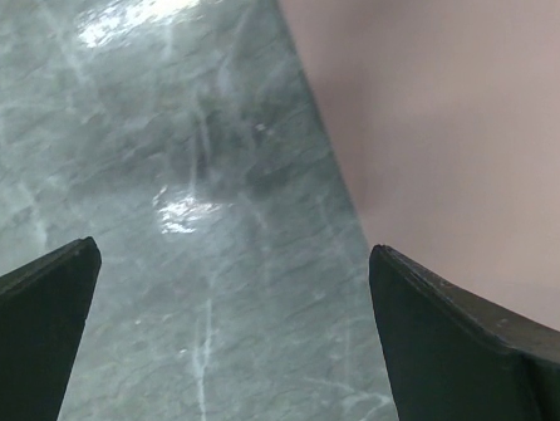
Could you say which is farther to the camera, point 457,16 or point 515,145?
point 515,145

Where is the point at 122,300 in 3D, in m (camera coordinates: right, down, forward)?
(-0.070, 0.040, 0.216)

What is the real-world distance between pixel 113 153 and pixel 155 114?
0.023 meters

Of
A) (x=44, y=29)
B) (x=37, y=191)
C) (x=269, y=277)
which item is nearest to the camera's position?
(x=44, y=29)

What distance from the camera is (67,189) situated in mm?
195

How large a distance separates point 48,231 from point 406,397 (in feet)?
0.511

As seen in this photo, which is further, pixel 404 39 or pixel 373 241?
pixel 373 241

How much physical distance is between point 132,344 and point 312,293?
0.282 feet

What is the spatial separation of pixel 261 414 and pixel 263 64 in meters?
0.166

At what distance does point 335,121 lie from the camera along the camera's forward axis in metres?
0.193

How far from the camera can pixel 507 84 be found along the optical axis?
0.633ft

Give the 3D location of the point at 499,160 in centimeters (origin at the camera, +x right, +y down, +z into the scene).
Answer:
(8.9, -2.1, 20.4)

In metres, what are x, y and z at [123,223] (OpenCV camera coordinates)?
(-0.065, 0.005, 0.202)

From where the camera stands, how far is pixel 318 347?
232 mm

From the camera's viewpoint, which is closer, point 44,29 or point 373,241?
point 44,29

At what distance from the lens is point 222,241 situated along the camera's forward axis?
209mm

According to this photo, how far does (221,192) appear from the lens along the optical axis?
20.1 centimetres

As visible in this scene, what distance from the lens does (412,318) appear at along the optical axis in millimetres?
113

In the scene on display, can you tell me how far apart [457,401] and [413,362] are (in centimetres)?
2.3

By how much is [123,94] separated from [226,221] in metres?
0.065

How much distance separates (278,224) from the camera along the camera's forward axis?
208 millimetres

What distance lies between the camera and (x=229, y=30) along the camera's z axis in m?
0.179

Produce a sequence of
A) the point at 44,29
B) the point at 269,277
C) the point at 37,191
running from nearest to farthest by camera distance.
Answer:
the point at 44,29, the point at 37,191, the point at 269,277
